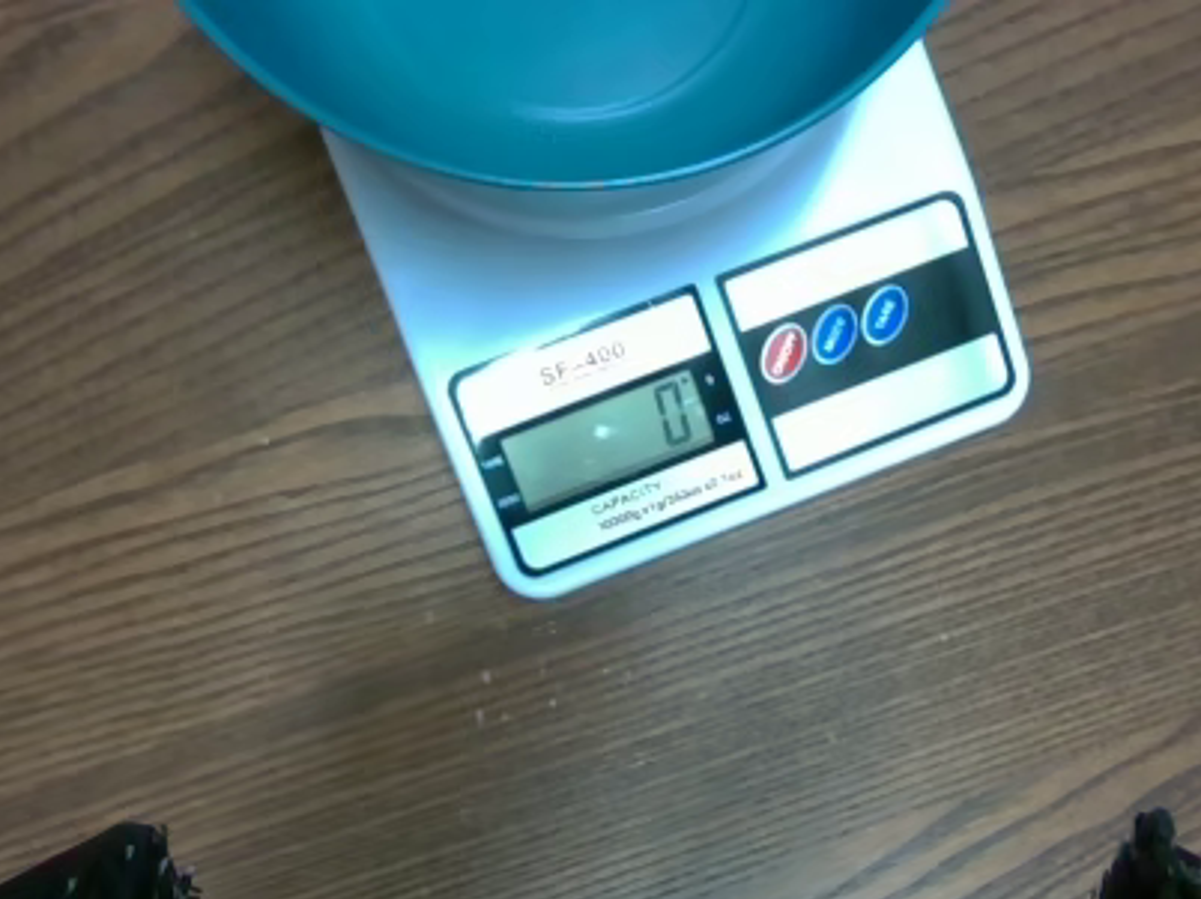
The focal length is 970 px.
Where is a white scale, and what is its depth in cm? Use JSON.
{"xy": [700, 344], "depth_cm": 24.9}
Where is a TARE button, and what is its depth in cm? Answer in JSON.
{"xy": [885, 312], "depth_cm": 25.3}
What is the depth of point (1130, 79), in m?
0.28
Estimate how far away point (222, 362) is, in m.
0.26
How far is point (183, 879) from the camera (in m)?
0.26
